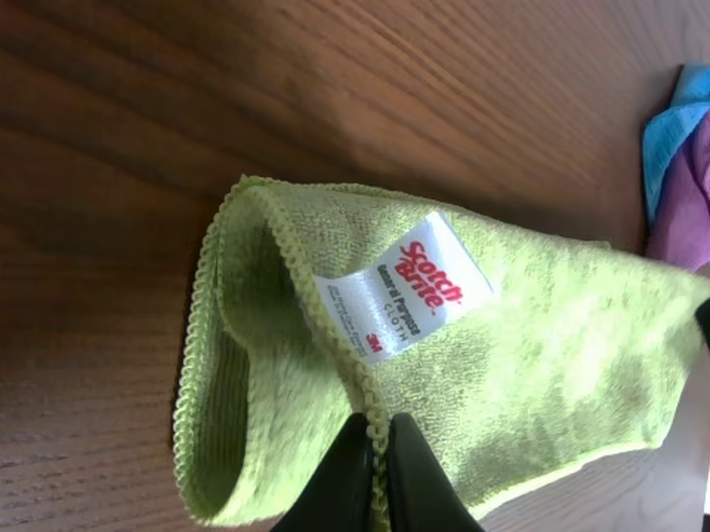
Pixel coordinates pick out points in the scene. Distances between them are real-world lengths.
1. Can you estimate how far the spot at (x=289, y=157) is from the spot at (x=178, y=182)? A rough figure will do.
Best guess: 4 cm.
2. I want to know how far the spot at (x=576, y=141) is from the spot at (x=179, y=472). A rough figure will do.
They're about 28 cm apart.
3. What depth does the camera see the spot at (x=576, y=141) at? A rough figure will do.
29 cm.
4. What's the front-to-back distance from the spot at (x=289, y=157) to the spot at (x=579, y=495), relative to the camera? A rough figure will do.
Estimated 20 cm.
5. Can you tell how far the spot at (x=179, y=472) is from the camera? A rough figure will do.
Close to 13 cm.
